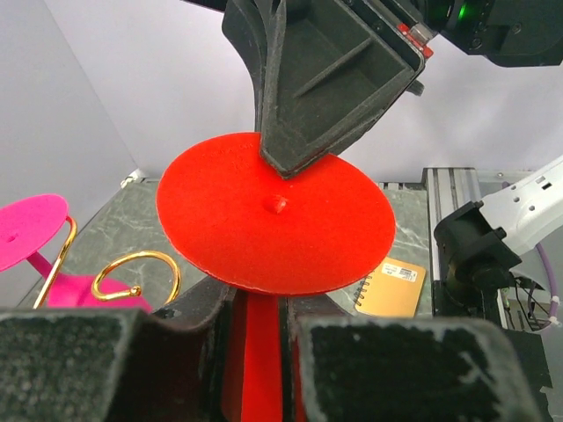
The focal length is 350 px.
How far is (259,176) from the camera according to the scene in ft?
0.39

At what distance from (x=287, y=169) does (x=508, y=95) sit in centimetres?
60.8

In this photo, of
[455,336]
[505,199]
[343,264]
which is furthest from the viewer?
[505,199]

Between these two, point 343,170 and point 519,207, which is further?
point 519,207

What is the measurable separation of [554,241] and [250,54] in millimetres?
580

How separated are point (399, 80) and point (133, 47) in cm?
68.1

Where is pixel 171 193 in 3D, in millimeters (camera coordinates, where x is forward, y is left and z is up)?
(103, 32, 6)

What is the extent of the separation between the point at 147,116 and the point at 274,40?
723 mm

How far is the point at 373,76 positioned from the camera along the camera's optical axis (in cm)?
15.3

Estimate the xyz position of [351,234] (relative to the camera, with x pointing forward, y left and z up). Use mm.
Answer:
(106, -22, -6)

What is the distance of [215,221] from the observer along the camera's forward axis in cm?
10.0

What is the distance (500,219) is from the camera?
377mm

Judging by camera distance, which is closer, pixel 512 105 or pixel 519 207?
pixel 519 207

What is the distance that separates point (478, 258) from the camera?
1.253 ft

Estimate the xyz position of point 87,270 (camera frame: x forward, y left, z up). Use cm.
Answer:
(66.9, 37.8, -11.2)

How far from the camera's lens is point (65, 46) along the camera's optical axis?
692mm

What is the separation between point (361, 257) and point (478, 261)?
0.35 metres

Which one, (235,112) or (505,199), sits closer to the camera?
(505,199)

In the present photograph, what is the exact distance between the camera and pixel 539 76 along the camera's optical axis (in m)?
0.53

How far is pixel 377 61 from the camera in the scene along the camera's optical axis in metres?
0.15

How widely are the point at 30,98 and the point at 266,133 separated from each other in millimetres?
720

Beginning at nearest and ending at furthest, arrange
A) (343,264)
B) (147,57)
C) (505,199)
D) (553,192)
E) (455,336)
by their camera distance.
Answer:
(455,336) → (343,264) → (553,192) → (505,199) → (147,57)

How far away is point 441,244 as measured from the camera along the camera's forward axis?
0.43m
